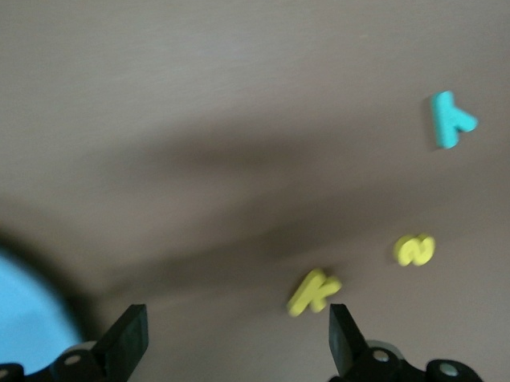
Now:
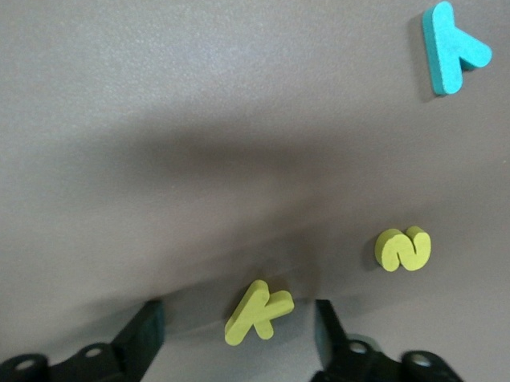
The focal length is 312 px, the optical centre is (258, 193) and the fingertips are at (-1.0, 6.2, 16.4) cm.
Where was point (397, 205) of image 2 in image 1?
[411, 218]
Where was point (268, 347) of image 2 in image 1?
[318, 317]
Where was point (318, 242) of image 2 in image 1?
[357, 243]
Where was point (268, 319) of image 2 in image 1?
[322, 296]
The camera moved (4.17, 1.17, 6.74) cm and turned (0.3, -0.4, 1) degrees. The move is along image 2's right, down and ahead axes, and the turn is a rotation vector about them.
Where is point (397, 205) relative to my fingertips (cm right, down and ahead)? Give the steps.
Match in image 1: (411, 218)
Lens distortion: small
With the camera's turn undone = (411, 218) rotated by (-0.3, 0.4, -1) degrees = (414, 217)
Parallax in x = 414 − 397 = 17 px
Pixels from centre = 414 − 258 = 156 px
Depth = (focal length × move right − pixels from centre × move ahead) ÷ parallax = (312 × 4.17 − 156 × 6.74) ÷ 17 = (1301.04 − 1051.44) ÷ 17 = 249.6 ÷ 17 = 14.7 cm
Right of the camera = (x − centre x) × depth ÷ focal length = (397 − 258) × 14.7 ÷ 312 = 6.5 cm
Down from the camera = (y − centre y) × depth ÷ focal length = (205 − 193) × 14.7 ÷ 312 = 0.6 cm
From the fingertips = (right, down, depth) − fingertips = (6.5, 0.6, 14.7) − (-1.0, 6.2, 16.4) = (7.5, -5.6, -1.7) cm
Between the fingers? no
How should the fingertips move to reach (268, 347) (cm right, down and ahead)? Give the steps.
Match in image 1: (318, 317)
Lens distortion: small
With the camera's turn undone = (318, 317) rotated by (-0.3, 0.4, -1) degrees = (323, 318)
Parallax in x = 323 − 268 = 55 px
Pixels from centre = 323 − 258 = 65 px
Depth = (focal length × move right − pixels from centre × move ahead) ÷ parallax = (312 × 4.17 − 65 × 6.74) ÷ 55 = (1301.04 − 438.1) ÷ 55 = 862.94 ÷ 55 = 15.7 cm
Right of the camera = (x − centre x) × depth ÷ focal length = (268 − 258) × 15.7 ÷ 312 = 0.5 cm
Down from the camera = (y − centre y) × depth ÷ focal length = (347 − 193) × 15.7 ÷ 312 = 7.7 cm
From the fingertips = (right, down, depth) − fingertips = (0.5, 7.7, 15.7) − (-1.0, 6.2, 16.4) = (1.5, 1.5, -0.7) cm
Between the fingers? maybe
